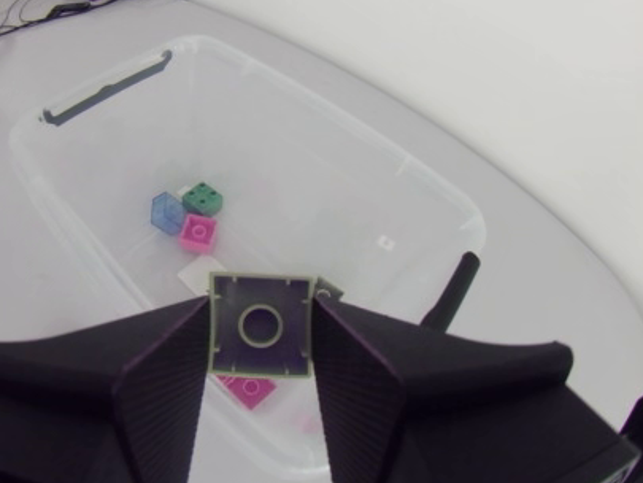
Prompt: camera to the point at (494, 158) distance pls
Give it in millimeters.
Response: About 543 millimeters from the camera.

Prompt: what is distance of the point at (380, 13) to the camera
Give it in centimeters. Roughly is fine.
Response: Somewhere near 48 centimeters.

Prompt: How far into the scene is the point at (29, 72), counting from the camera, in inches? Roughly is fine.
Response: 17 inches.

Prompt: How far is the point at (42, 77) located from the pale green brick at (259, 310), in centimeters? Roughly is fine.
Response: It comes to 64 centimeters.

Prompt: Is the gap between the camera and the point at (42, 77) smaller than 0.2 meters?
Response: no

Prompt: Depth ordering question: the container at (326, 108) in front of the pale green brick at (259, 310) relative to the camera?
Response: no

